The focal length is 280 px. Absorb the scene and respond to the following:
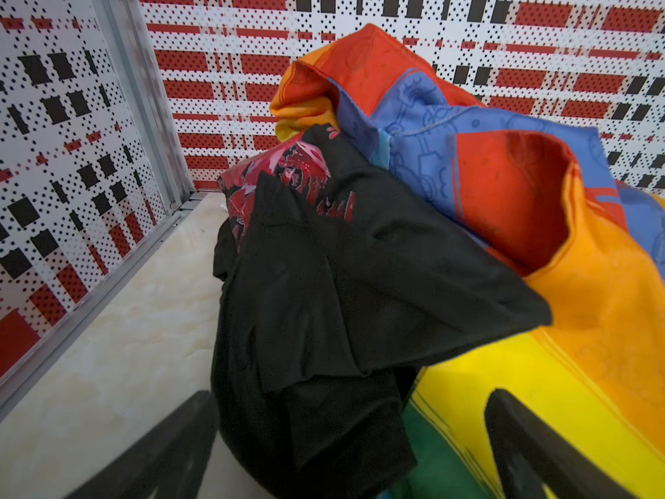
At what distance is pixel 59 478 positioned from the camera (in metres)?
0.178

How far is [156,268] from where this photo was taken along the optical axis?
1.042ft

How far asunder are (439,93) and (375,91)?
0.037 meters

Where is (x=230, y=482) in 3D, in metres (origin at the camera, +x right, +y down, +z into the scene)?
(-0.061, 0.132, 0.174)

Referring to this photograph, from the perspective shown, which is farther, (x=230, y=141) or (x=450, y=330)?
(x=230, y=141)

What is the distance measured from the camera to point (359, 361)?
135mm

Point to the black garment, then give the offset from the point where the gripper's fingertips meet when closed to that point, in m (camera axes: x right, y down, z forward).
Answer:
(335, 281), offset (-0.003, -0.033, 0.063)

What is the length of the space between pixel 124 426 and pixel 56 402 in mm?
58

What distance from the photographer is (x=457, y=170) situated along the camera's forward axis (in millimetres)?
125

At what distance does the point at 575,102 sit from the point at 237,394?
0.558 metres

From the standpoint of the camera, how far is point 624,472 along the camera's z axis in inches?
4.04

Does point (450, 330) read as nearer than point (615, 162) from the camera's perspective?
Yes

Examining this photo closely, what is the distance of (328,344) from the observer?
0.148m

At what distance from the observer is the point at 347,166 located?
0.161 metres

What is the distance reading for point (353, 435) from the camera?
133 millimetres

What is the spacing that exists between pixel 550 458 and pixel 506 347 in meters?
0.060

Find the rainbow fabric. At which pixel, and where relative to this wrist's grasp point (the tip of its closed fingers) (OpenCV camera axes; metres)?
(593, 323), offset (0.101, -0.022, 0.013)

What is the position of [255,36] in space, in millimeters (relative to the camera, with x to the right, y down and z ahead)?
(-102, -265, 377)

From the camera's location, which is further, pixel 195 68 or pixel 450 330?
pixel 195 68
